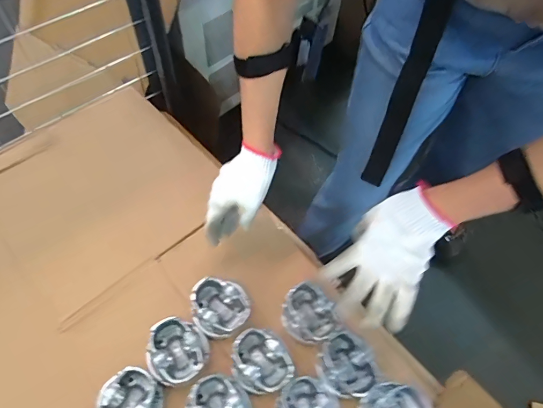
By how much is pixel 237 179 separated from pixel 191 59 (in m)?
0.585

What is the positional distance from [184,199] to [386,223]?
1.321 feet

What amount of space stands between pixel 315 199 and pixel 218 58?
51.6cm

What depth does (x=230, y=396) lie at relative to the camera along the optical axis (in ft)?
1.604

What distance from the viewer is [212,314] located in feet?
1.734

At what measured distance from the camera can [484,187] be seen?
41.4 cm

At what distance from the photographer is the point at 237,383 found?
20.27 inches

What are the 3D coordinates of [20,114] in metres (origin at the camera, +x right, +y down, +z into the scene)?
(-0.448, -0.160, 0.692)

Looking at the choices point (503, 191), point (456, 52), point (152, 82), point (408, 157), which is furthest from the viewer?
point (152, 82)

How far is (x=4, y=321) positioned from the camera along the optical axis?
58.7 centimetres

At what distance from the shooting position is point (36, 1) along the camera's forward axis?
1.916 ft

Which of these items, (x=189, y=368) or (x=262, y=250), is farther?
(x=262, y=250)

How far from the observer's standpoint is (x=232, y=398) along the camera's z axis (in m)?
0.486

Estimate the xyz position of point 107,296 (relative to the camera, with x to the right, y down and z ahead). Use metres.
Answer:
(-0.249, 0.140, 0.588)

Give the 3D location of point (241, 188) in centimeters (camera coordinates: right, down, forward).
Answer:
(-3.9, -2.0, 51.1)

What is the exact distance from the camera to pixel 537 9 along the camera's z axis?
27.0cm

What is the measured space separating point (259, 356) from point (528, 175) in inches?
15.54

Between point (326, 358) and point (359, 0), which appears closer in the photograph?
point (326, 358)

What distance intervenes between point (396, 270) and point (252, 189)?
0.674ft

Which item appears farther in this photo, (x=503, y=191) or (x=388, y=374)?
(x=388, y=374)

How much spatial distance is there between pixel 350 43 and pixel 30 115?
0.962 metres

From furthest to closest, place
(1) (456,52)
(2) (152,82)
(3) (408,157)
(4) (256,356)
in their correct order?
(2) (152,82) > (3) (408,157) > (4) (256,356) > (1) (456,52)

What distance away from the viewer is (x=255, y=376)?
1.644ft
